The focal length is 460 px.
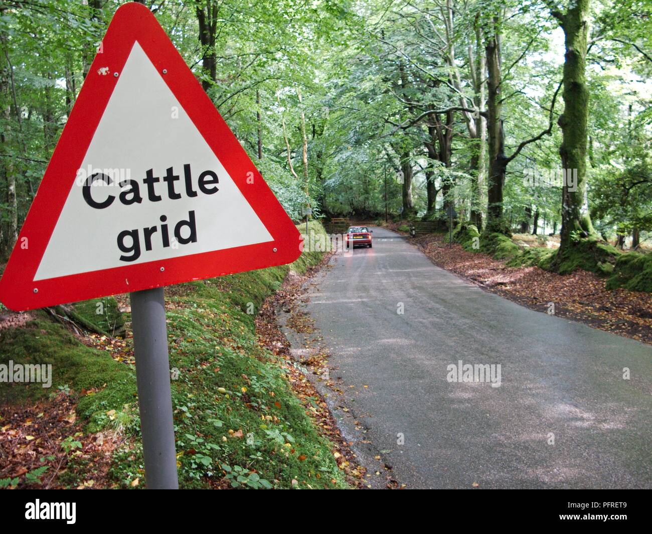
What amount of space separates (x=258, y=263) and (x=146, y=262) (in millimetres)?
338

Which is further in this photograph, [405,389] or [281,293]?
[281,293]

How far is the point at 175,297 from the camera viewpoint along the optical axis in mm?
8469

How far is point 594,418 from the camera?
529 cm

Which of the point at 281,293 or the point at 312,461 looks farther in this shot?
the point at 281,293

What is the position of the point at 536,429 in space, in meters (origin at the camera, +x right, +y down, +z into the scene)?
(2.31, 1.78, 5.07)

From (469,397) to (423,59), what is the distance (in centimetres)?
2537

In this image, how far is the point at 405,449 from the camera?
189 inches

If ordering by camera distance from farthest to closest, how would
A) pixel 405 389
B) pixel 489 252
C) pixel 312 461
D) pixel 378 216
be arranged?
pixel 378 216, pixel 489 252, pixel 405 389, pixel 312 461

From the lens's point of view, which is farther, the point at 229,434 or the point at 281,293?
the point at 281,293

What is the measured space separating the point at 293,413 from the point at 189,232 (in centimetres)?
406

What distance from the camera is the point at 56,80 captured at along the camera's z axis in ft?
50.1

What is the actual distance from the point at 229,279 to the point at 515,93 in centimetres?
1723

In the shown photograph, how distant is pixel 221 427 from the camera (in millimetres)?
3871

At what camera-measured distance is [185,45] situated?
12625 millimetres

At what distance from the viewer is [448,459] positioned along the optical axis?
14.8 feet

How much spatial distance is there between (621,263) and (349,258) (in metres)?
15.6

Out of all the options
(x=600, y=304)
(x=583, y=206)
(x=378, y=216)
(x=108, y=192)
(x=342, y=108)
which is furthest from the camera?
(x=378, y=216)

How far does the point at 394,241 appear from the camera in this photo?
3728 cm

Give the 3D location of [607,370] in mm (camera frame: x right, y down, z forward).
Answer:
(4196, 1546, 6891)

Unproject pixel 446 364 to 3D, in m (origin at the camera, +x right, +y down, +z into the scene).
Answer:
(1.96, 1.58, 7.50)

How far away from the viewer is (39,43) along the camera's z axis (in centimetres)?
786

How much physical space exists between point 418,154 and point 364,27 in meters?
18.2
